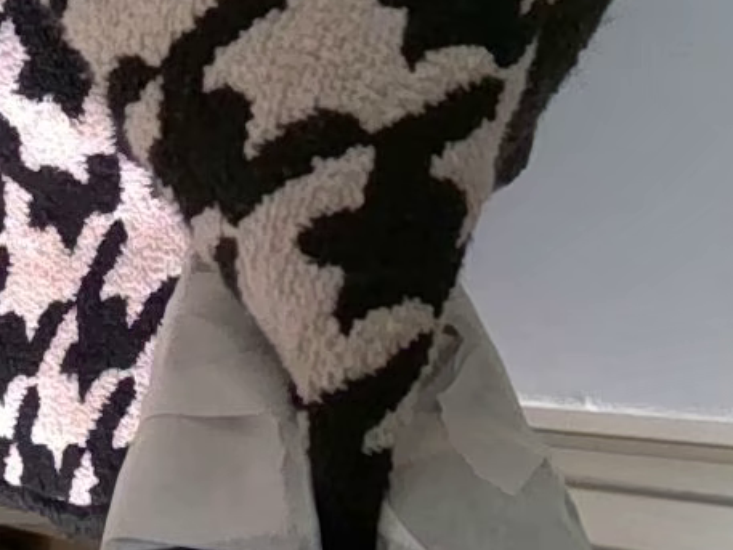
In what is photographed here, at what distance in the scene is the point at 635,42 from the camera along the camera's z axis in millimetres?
651

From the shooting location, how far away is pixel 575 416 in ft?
2.116

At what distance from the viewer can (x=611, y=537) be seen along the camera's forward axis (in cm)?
62.5

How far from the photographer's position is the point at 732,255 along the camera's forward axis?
0.606 meters

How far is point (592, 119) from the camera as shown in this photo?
65.9 centimetres

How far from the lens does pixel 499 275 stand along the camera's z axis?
0.682 m
